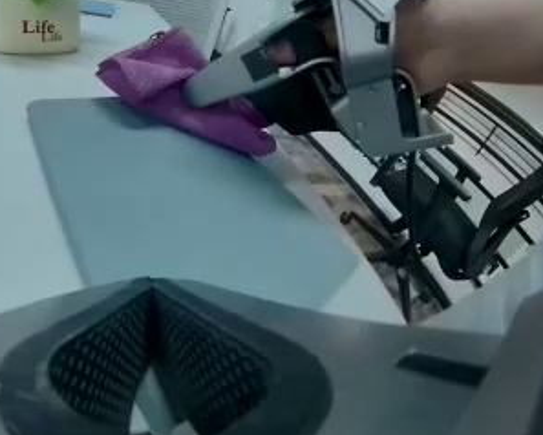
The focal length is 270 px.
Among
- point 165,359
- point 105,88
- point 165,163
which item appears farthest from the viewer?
point 105,88

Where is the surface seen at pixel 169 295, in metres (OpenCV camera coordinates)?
(-0.036, 0.030, 0.101)

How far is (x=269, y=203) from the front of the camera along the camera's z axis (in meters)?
0.201

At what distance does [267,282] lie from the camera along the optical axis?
156 millimetres

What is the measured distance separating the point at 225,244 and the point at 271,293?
0.035m

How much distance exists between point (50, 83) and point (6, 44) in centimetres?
9.9

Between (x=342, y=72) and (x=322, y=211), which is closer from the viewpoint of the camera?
(x=342, y=72)

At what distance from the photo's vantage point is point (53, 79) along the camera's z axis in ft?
0.614

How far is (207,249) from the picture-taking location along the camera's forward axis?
0.488 ft

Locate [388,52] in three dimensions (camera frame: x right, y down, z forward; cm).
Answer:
(6.9, -8.1, 13.8)

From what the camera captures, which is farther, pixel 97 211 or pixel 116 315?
pixel 97 211

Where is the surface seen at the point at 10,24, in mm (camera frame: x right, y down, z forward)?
(-264, -200, 152)

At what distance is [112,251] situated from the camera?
11.8cm

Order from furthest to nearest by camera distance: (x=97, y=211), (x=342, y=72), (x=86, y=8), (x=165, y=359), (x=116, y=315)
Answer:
(x=86, y=8) > (x=342, y=72) > (x=97, y=211) > (x=165, y=359) > (x=116, y=315)

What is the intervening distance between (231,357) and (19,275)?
96mm

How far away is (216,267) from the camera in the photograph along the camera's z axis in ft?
0.475

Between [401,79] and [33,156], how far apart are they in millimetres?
243

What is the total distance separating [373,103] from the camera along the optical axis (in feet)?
0.551

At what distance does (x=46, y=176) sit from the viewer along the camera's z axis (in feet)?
0.393

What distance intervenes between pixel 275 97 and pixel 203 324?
0.582ft

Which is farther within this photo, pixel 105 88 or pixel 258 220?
pixel 105 88

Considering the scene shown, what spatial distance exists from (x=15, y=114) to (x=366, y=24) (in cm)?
24.6

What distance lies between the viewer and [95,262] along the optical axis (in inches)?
4.35
